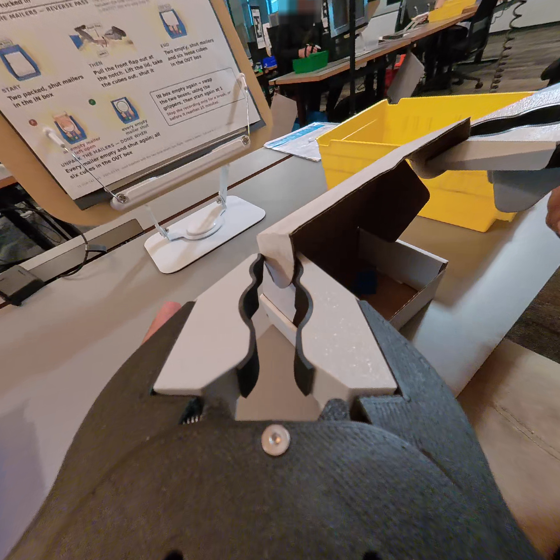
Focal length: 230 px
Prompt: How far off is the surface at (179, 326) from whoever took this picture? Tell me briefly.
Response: It's roughly 3.3 inches from the lens.

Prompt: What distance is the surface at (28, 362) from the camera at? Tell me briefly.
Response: Roughly 12.9 inches.

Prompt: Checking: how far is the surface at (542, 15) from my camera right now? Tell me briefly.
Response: Its depth is about 160.3 inches.

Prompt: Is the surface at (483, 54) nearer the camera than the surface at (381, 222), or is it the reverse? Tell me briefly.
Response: I'd say the surface at (381, 222).

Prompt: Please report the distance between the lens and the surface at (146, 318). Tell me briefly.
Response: Close to 13.3 inches.

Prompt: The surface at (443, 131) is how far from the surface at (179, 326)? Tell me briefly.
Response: 7.4 inches or so.

